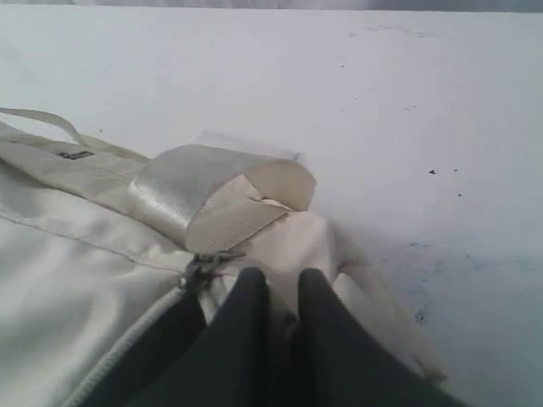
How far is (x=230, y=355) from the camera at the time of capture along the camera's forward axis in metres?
0.08

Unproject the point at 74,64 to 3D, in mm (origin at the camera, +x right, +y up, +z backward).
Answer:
(-255, 179, -591)

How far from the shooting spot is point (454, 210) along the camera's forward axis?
342mm

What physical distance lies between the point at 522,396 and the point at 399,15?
0.38 m

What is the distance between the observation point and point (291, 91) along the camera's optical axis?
459mm

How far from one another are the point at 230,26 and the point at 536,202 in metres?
0.39

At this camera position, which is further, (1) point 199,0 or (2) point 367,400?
(1) point 199,0

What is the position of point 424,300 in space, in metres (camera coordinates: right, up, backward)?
(0.102, -0.065, -0.312)

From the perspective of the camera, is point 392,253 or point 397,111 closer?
point 392,253

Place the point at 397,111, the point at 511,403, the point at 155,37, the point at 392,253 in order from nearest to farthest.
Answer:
the point at 511,403, the point at 392,253, the point at 397,111, the point at 155,37

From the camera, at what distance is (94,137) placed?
49.8 centimetres

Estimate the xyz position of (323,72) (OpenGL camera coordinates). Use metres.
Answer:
(0.053, 0.134, -0.463)

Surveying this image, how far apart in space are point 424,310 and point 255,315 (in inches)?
9.53

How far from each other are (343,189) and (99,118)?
298 mm

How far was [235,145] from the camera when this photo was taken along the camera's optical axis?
1.434 feet

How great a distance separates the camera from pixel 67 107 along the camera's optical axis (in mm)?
541

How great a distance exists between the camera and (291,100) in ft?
1.49

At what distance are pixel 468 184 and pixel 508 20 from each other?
0.20 metres

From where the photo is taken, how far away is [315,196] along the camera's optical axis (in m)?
0.38

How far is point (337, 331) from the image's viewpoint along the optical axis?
8.6cm

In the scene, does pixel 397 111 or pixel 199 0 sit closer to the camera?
pixel 397 111

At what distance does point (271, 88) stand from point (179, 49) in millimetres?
154

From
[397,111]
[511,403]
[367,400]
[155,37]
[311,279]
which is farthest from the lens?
[155,37]
